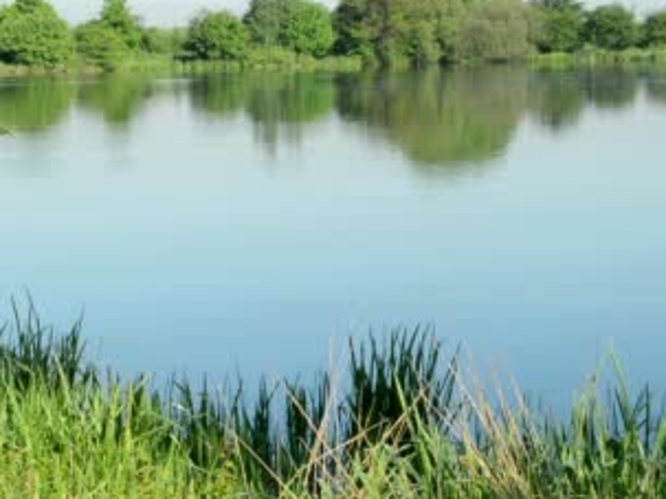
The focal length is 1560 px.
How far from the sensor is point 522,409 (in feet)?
15.9

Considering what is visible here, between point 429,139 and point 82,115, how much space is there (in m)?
12.1

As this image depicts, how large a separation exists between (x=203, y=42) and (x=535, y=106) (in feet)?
130

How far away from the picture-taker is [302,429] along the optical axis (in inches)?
258

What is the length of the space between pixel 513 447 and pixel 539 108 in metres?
37.0

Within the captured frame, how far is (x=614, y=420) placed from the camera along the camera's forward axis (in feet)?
20.0

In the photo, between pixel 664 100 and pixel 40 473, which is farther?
pixel 664 100

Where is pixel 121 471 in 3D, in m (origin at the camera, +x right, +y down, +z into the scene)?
(-0.66, 0.70, 4.92)

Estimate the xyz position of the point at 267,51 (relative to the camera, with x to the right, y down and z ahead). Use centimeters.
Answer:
(-335, -1005, 7951)

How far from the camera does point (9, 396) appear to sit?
541 cm

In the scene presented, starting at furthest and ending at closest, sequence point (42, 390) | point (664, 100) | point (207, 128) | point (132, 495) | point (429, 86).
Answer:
point (429, 86)
point (664, 100)
point (207, 128)
point (42, 390)
point (132, 495)

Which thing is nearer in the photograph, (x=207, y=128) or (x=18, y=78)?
(x=207, y=128)

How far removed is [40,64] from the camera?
239ft

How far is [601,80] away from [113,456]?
2287 inches

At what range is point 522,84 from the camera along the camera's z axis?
187 ft

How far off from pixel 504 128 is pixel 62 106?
49.6 feet

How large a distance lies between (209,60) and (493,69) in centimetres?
1468

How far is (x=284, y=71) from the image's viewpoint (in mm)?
77436

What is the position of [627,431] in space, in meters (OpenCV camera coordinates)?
(0.85, 0.52, 4.48)

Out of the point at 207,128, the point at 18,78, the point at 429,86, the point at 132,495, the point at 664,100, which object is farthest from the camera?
the point at 18,78

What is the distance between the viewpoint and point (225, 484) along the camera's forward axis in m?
5.20

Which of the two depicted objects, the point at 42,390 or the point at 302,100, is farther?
the point at 302,100

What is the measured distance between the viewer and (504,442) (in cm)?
444
